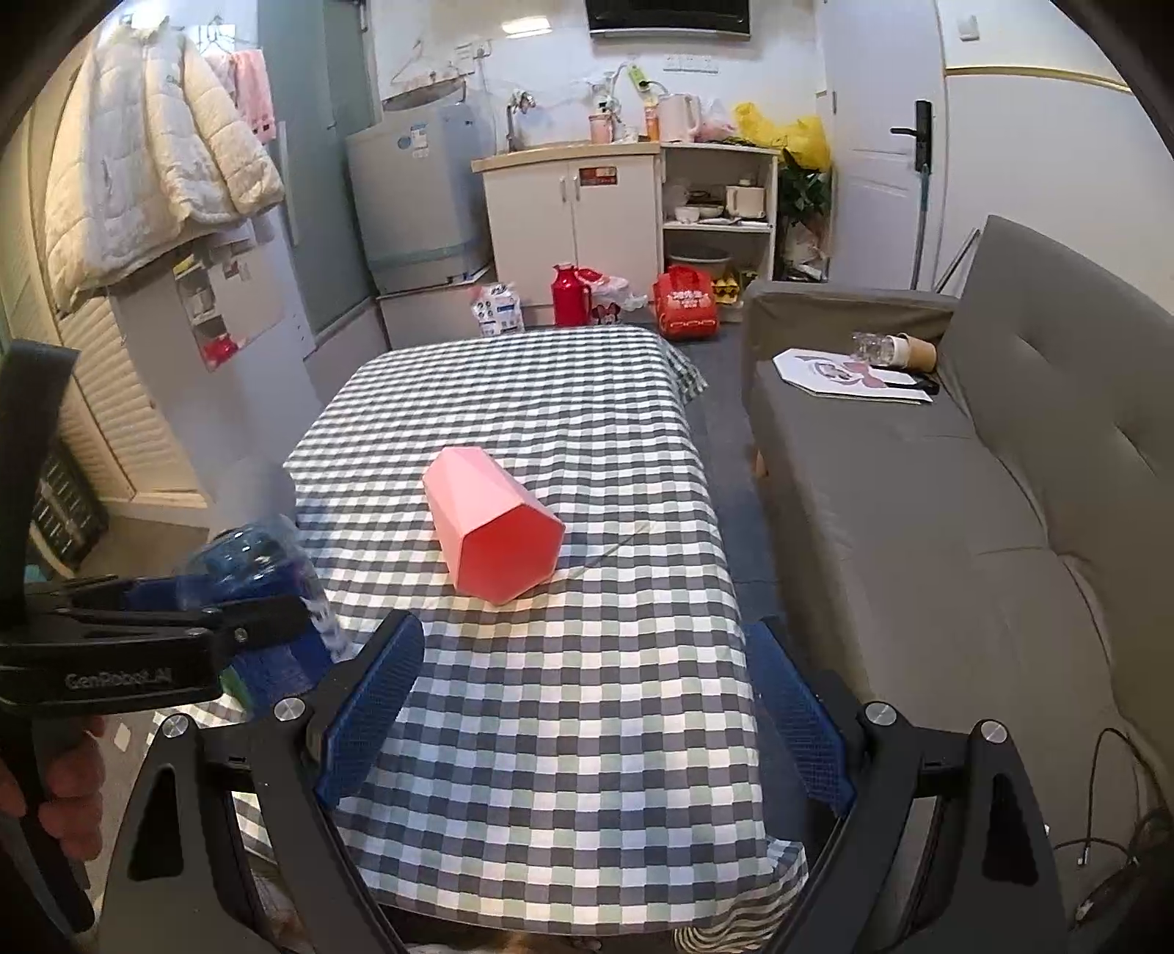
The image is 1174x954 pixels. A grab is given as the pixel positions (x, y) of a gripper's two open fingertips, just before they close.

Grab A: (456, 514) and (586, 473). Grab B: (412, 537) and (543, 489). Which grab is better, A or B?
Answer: B

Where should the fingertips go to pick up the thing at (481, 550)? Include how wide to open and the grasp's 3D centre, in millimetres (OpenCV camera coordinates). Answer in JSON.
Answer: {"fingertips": [[418, 551], [544, 493]], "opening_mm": 85, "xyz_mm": [-63, 17, 267]}

